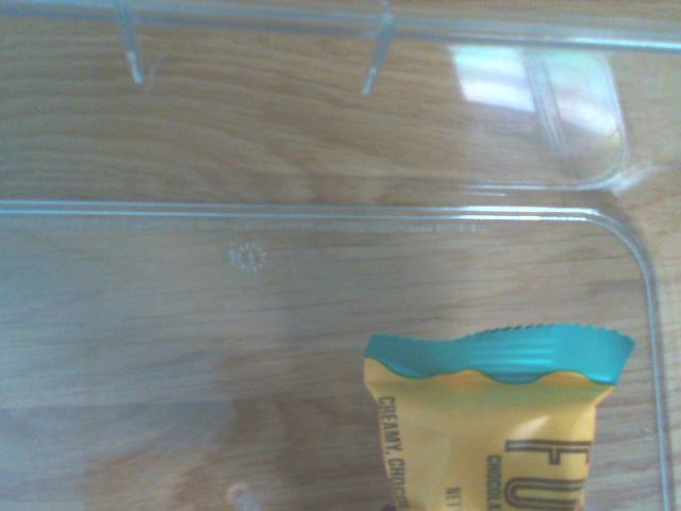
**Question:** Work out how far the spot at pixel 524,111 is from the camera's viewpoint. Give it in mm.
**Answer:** 181

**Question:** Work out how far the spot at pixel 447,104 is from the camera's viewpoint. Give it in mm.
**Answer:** 178

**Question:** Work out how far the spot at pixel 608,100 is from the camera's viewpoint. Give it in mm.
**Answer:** 186

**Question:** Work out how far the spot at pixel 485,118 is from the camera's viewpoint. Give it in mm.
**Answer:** 179

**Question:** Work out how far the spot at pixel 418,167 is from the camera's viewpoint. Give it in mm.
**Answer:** 174

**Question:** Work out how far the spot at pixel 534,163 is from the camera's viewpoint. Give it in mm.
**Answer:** 180

